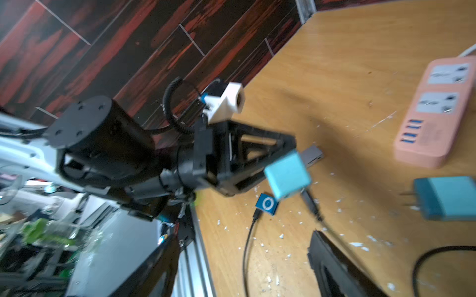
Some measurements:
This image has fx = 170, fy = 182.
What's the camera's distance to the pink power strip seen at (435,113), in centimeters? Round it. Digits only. 22
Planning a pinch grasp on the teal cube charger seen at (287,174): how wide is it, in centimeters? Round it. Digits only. 3
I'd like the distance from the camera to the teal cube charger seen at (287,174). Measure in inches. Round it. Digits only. 6
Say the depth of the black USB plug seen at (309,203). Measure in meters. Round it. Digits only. 0.28
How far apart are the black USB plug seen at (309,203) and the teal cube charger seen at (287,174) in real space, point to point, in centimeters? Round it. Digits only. 17
